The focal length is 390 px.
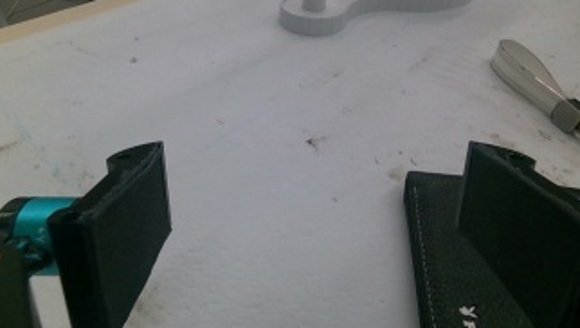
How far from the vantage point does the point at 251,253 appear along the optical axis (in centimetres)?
17.7

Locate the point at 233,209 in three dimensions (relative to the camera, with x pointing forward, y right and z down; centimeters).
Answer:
(19.5, -2.8, 2.3)

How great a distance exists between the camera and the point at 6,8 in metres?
1.720

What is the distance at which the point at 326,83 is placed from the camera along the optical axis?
0.906 ft

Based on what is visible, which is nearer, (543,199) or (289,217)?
(543,199)

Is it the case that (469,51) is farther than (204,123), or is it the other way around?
(469,51)

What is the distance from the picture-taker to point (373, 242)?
0.185m

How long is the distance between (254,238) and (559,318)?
0.129 m

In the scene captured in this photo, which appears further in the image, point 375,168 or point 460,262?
point 375,168

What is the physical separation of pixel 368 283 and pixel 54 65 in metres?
0.266

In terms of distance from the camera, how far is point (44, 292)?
15.9cm

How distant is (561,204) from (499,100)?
224mm

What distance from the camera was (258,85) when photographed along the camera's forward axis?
0.272m

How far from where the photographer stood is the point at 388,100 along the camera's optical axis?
0.266 meters

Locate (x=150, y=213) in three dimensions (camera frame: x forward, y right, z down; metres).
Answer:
(0.090, -0.033, 0.012)

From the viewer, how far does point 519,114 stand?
25.9 centimetres

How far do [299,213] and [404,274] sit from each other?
56 mm

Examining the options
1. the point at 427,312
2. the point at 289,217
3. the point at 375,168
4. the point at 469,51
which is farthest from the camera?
the point at 469,51

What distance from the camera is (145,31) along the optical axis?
0.323 meters

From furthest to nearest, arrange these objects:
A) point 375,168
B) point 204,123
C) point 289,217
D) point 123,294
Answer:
1. point 204,123
2. point 375,168
3. point 289,217
4. point 123,294

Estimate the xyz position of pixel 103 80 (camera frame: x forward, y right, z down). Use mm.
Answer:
(270, -131, -59)

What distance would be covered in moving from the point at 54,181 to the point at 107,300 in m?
0.161

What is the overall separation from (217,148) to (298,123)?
54 mm
